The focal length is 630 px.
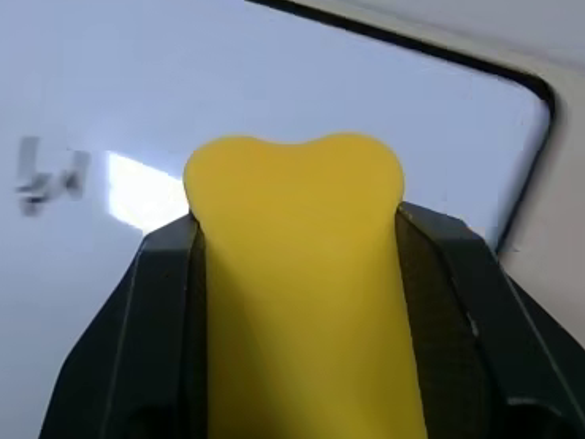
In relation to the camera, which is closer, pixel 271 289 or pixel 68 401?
pixel 68 401

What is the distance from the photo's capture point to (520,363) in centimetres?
6.7

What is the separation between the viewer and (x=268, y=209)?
0.096m

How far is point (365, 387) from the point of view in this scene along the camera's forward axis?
87 millimetres

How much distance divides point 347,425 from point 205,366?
21mm

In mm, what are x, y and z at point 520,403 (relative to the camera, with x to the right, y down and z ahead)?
(22, 18, 64)

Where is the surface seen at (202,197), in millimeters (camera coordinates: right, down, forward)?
(-14, -4, 97)

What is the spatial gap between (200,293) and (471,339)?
3.5 cm

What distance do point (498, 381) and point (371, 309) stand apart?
2.7 centimetres

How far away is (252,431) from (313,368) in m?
0.012

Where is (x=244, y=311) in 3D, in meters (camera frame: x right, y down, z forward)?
(-0.007, 0.013, 0.089)

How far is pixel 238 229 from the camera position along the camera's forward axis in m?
0.094

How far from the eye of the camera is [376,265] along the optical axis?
0.307 feet

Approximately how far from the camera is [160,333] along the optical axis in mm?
67

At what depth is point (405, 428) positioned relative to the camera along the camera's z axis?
0.283ft

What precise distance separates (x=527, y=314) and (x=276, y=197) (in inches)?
1.59

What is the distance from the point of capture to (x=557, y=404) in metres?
0.065

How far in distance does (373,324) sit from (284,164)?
31 millimetres

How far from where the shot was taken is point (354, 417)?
86mm

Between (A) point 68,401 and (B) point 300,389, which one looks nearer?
(A) point 68,401
